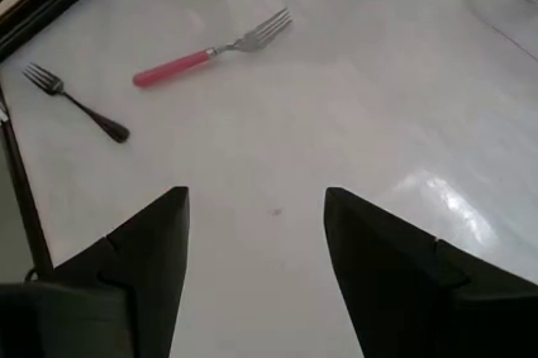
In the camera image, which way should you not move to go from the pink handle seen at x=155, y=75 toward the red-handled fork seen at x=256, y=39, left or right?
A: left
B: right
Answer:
A
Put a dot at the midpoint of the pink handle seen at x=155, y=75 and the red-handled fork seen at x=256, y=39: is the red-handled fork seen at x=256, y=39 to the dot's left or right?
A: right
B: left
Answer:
A
